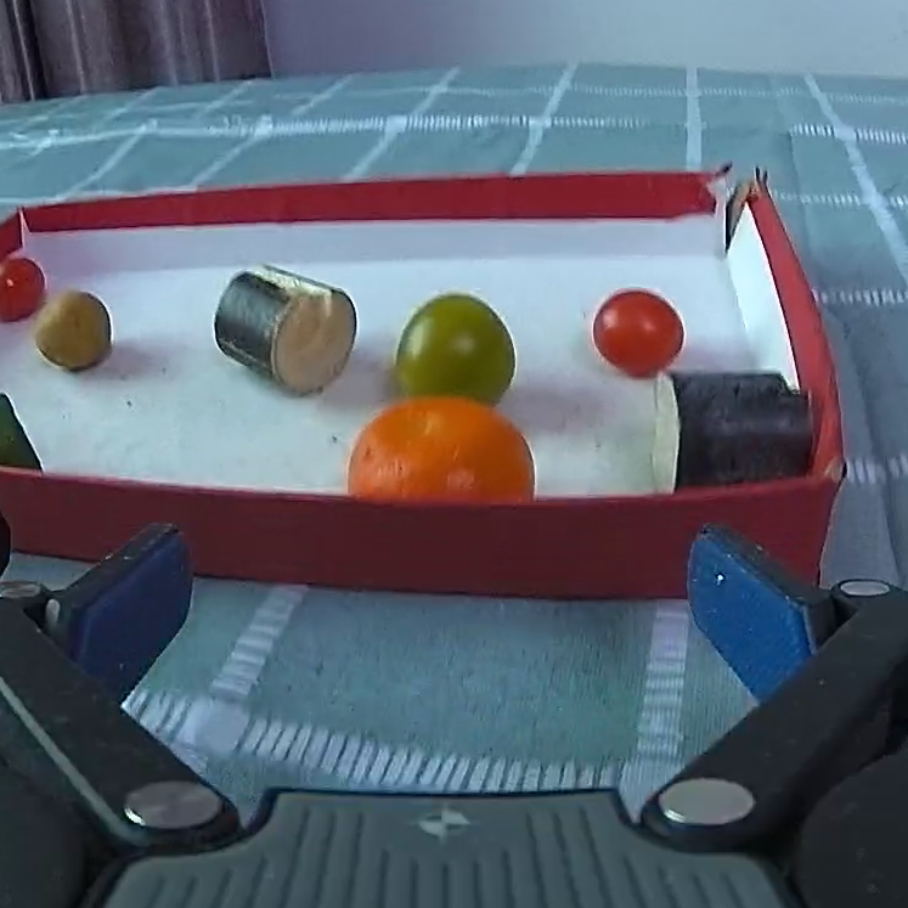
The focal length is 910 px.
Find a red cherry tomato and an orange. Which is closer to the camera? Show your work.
Red cherry tomato: pixel (636, 330), depth ≈ 28.2 cm
Orange: pixel (454, 451), depth ≈ 21.0 cm
Comparison: 21.0 < 28.2
Closer: orange
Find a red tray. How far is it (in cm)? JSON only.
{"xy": [588, 543], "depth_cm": 19.4}
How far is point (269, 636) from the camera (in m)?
0.205
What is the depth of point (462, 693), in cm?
18.6
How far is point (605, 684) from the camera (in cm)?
18.4
